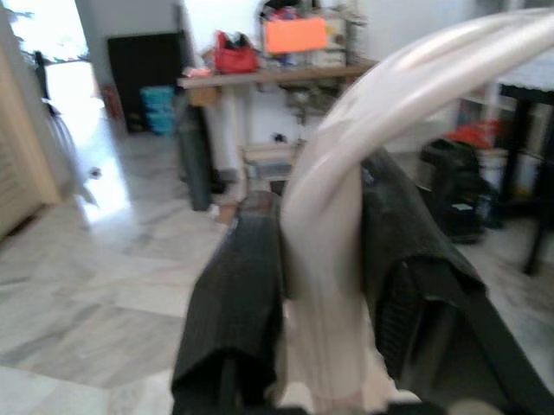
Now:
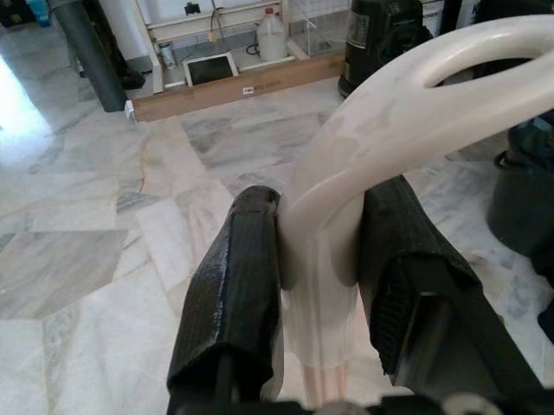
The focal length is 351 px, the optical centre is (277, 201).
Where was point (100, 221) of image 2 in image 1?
[174, 307]
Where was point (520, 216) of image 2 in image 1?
out of view
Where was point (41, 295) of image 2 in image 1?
[113, 367]
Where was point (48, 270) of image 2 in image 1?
[123, 344]
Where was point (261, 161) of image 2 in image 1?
hidden
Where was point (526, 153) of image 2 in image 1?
out of view
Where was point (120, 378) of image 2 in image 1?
out of view
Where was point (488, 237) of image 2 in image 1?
out of view
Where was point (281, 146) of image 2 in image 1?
hidden
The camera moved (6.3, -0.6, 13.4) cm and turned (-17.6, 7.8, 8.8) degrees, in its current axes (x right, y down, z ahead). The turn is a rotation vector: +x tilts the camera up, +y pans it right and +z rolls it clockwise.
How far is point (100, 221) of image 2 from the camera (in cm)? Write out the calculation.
In image 1: (174, 307)
Lens distortion: small
Without the rotation = (174, 307) rotated by (17.6, -7.8, -8.8) degrees = (136, 217)
Shift in x = 136 - 100 = 36 px
Pixels from centre = 136 - 277 = -141 px
Depth = (focal length * move right - pixels from centre * move ahead) / shift = (351 * 6.3 - (-141) * 13.4) / 36 = (2211.3 - (-1889.4)) / 36 = 4100.7 / 36 = 113.9 cm
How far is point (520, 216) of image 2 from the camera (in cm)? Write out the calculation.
In image 1: out of view, so can't triangulate
Depth by eye ~ 83.1 cm
